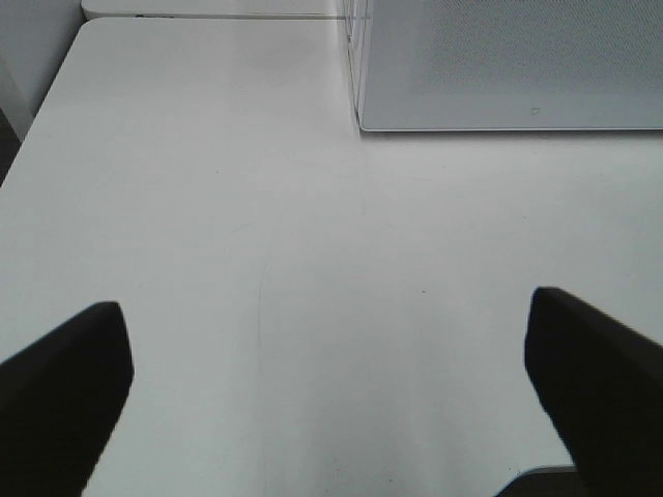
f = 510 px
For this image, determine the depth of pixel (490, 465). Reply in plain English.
The estimated depth of pixel (490, 465) from the camera is 34.6 cm.

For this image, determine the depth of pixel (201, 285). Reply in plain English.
The estimated depth of pixel (201, 285) from the camera is 43.3 cm.

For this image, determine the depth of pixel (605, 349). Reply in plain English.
The estimated depth of pixel (605, 349) from the camera is 9.3 cm.

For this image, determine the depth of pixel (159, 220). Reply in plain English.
The estimated depth of pixel (159, 220) from the camera is 48.0 cm.

